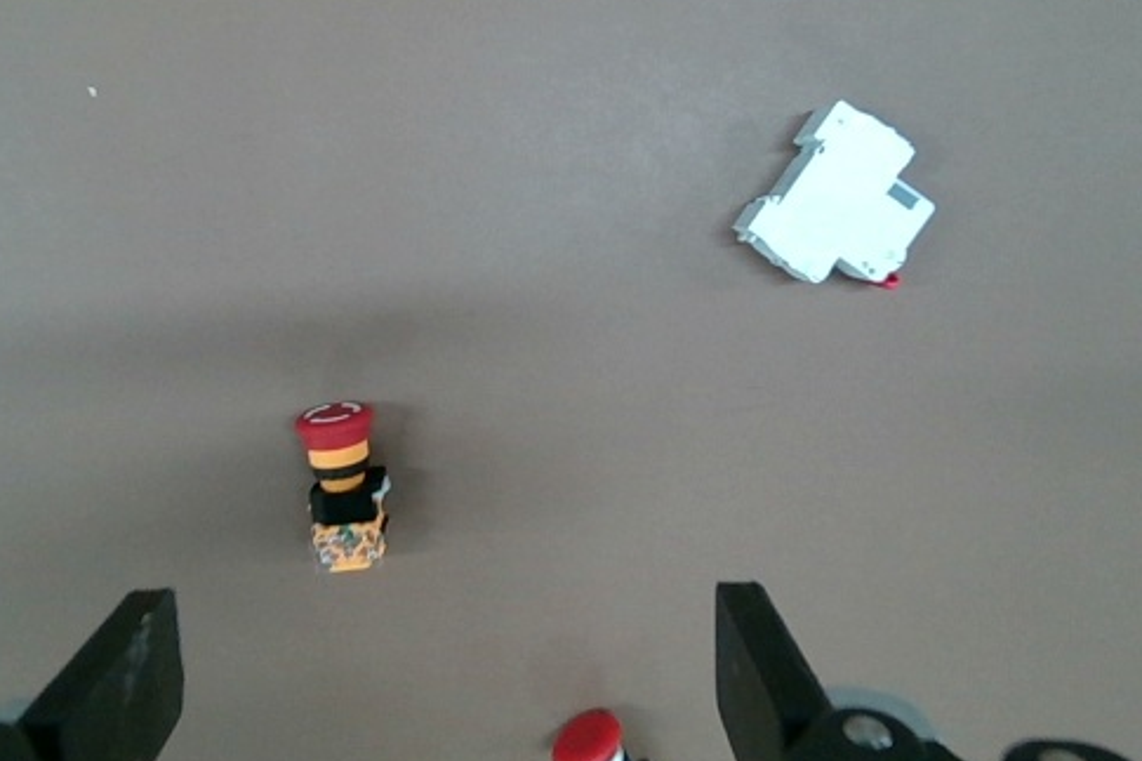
Operator: When adding a border on one side to centre the white breaker, which side gets the border, left or right?
Robot: right
Operator: If the red-and-yellow stop button located at (342, 486) shifted slightly right in the frame, would the horizontal distance between the red-and-yellow stop button located at (342, 486) and the red push button located at (589, 750) shrink?
Robot: yes
Operator: If the wrist camera were rolled a full turn about its viewing axis before the shot, which side of the red push button located at (589, 750) would the white breaker appear on, right or left?
Robot: right
Operator: With y pointing up, when moving the mouse from the white breaker to the red-and-yellow stop button located at (342, 486), is the vertical offset negative or positive?
Robot: negative
Operator: Would the red-and-yellow stop button located at (342, 486) sit on the right once the photo is rotated through 180 degrees?
Robot: yes
